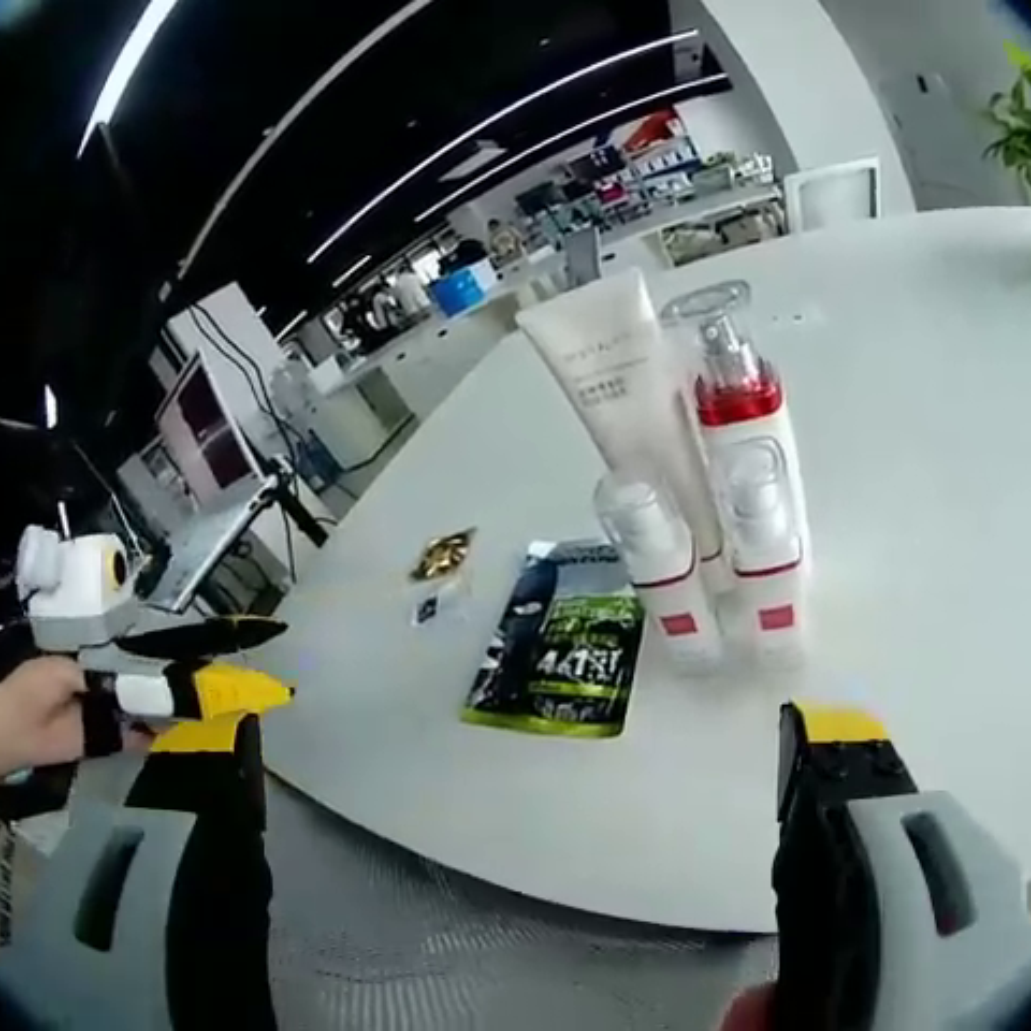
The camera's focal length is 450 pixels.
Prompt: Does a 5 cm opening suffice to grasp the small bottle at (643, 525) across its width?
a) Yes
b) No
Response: a

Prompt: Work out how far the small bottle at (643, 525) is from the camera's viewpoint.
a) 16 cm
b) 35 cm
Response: a

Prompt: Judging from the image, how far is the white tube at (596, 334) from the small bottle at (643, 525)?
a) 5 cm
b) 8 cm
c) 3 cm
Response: b

